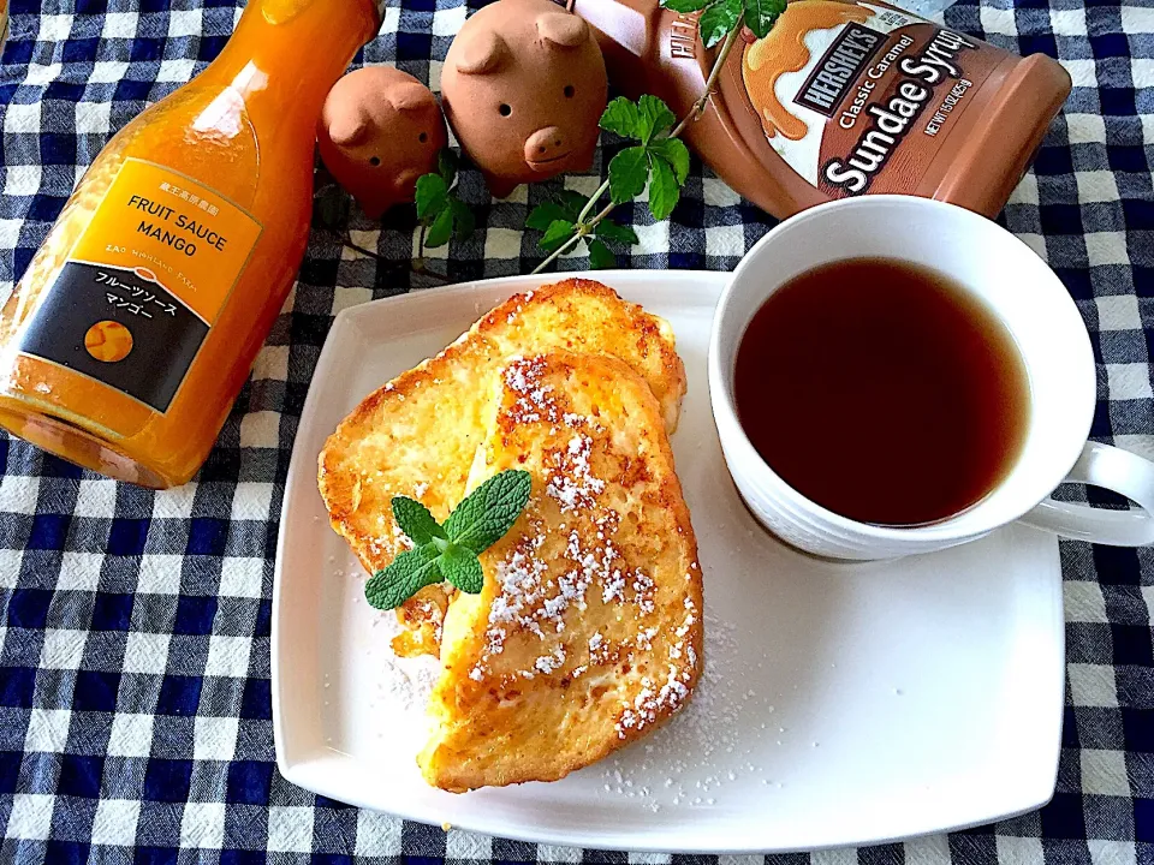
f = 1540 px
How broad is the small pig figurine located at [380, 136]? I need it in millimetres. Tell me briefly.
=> About 39 mm across.
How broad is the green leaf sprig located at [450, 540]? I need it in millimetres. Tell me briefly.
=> About 31 mm across.
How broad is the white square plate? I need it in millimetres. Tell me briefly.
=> About 231 mm across.
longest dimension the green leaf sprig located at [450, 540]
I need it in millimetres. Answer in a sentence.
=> I'd say 54 mm.
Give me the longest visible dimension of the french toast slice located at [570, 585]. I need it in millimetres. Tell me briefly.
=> Estimated 117 mm.
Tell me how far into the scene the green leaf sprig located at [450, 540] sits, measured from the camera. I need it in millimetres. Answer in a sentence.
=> Its depth is about 411 mm.
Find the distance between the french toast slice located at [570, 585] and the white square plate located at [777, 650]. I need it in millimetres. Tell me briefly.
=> Straight line: 71 mm.
